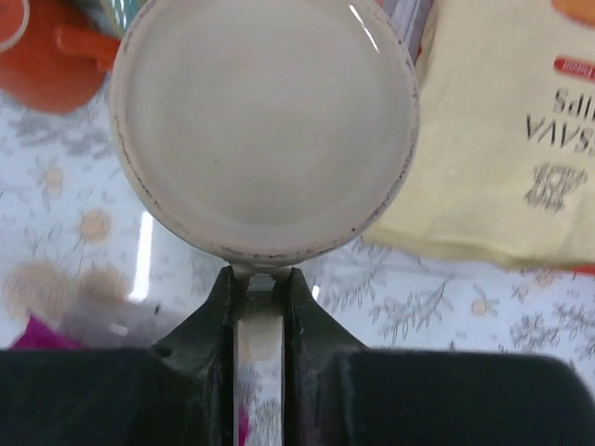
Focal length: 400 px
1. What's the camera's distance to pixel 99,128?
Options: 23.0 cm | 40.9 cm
23.0 cm
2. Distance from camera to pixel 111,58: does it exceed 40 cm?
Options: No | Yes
No
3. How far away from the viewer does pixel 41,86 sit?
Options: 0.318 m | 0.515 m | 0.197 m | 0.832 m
0.197 m
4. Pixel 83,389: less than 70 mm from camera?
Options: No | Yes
Yes
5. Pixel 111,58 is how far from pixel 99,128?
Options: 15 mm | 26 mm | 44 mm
44 mm
